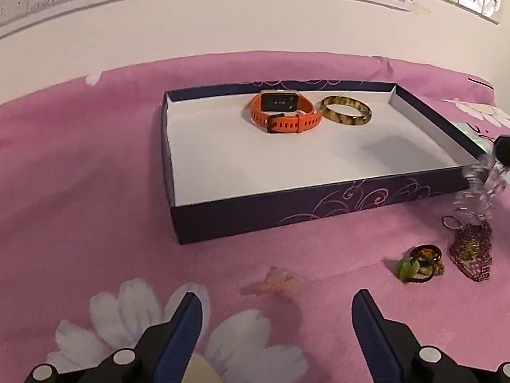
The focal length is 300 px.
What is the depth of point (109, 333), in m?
0.133
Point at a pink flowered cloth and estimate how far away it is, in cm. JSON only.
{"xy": [49, 251], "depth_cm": 16.4}
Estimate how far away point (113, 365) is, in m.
0.069
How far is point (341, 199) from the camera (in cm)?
19.8
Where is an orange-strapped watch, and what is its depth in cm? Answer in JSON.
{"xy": [304, 117], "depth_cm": 27.5}
